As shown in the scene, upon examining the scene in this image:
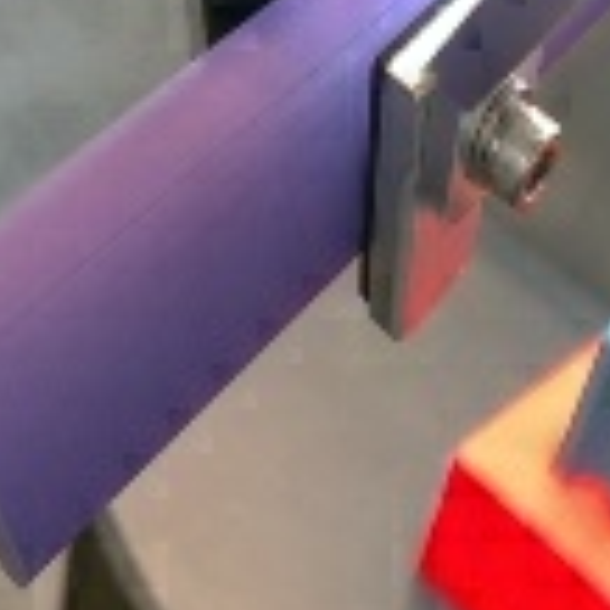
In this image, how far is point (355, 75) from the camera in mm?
123

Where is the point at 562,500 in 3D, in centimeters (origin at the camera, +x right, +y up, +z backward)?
(9.9, -5.7, -33.6)

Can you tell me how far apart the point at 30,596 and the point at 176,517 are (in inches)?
2.59

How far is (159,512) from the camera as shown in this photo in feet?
1.135

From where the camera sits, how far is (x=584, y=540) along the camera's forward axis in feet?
1.061

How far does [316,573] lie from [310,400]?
0.090m

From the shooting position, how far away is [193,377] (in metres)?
0.114

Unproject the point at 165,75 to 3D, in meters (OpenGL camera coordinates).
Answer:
(-0.081, 0.098, -0.506)

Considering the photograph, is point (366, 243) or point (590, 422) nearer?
point (366, 243)

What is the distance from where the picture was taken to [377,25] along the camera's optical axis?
0.126 m

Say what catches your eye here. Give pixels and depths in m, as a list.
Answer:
- peg (148, 254): 0.107 m

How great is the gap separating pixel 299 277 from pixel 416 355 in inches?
14.33

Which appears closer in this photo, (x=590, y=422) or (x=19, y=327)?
(x=19, y=327)

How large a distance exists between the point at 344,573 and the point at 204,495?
62 mm

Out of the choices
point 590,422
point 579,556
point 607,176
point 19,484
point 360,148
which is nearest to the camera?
point 19,484

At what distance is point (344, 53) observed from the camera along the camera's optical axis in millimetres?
123

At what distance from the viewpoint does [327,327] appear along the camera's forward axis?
47.4 centimetres

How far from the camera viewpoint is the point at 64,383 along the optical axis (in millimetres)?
101
